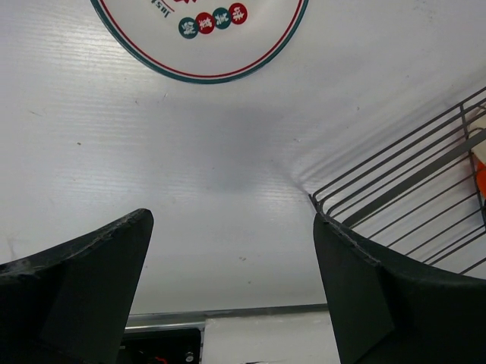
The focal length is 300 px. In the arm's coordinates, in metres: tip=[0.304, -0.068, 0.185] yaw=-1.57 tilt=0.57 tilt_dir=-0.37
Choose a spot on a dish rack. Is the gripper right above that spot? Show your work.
Dish rack: pixel (414, 178)
Where the gripper would land: (201, 144)
Gap right in the image ~ 0.259 m
Gap up in the image ~ -0.053 m
Image right, in the arm's axes = (cos(yaw), sin(yaw)) = (cos(-1.57), sin(-1.57)) = (0.001, -1.000)
Image up, in the arm's axes = (-sin(yaw), cos(yaw)) = (1.000, 0.001)
Move = gap right * image right + gap up * image up = 0.259 * (0.001, -1.000) + (-0.053) * (1.000, 0.001) = (-0.053, -0.259) m
Target = tip + move = (0.304, -0.068) + (-0.053, -0.259) = (0.251, -0.327) m
Distance to move = sqrt((-0.053)**2 + (-0.259)**2) = 0.264 m
Lined up (within 0.02 m)? 0.264 >= 0.02, so no
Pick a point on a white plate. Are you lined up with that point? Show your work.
White plate: pixel (199, 45)
Where the gripper would land: (201, 144)
Gap right in the image ~ 0.001 m
Gap up in the image ~ 0.091 m
Image right, in the arm's axes = (cos(yaw), sin(yaw)) = (cos(-1.57), sin(-1.57)) = (0.001, -1.000)
Image up, in the arm's axes = (-sin(yaw), cos(yaw)) = (1.000, 0.001)
Move = gap right * image right + gap up * image up = 0.001 * (0.001, -1.000) + 0.091 * (1.000, 0.001) = (0.091, -0.001) m
Target = tip + move = (0.304, -0.068) + (0.091, -0.001) = (0.395, -0.069) m
Distance to move = sqrt(0.091**2 + (-0.001)**2) = 0.091 m
Lined up (within 0.02 m)? 0.091 >= 0.02, so no
